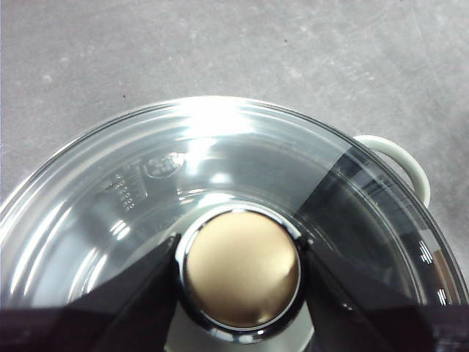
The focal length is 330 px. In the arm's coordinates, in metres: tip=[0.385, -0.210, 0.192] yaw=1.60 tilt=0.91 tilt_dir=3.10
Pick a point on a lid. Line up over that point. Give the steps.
Lid: at (111, 184)
Going straight down, the gripper lands at: (239, 243)
Offset right in the picture: about -0.075 m
Offset up in the picture: about 0.058 m
Picture right, in the arm's axes = (cos(yaw), sin(yaw)) = (cos(1.60), sin(1.60)) = (-0.029, 1.000)
Picture up, in the arm's axes = (-sin(yaw), cos(yaw)) = (-1.000, -0.029)
Move = offset right * picture right + offset up * picture up = -0.075 * (-0.029, 1.000) + 0.058 * (-1.000, -0.029) = (-0.056, -0.077) m
Target = tip + move = (0.385, -0.210) + (-0.056, -0.077) = (0.329, -0.287) m
Distance to move = sqrt((-0.056)^2 + (-0.077)^2) = 0.095 m
Lined up before the move (within 0.02 m)? 0.095 >= 0.02, so no
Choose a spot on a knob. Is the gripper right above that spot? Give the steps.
Knob: at (241, 268)
Going straight down, the gripper lands at: (239, 243)
Offset right in the picture: about -0.001 m
Offset up in the picture: about -0.015 m
Picture right, in the arm's axes = (cos(yaw), sin(yaw)) = (cos(1.60), sin(1.60)) = (-0.029, 1.000)
Picture up, in the arm's axes = (-sin(yaw), cos(yaw)) = (-1.000, -0.029)
Move = offset right * picture right + offset up * picture up = -0.001 * (-0.029, 1.000) + (-0.015) * (-1.000, -0.029) = (0.015, -0.001) m
Target = tip + move = (0.385, -0.210) + (0.015, -0.001) = (0.400, -0.211) m
Distance to move = sqrt(0.015^2 + (-0.001)^2) = 0.015 m
Lined up (within 0.02 m)? 0.015 < 0.02, so yes
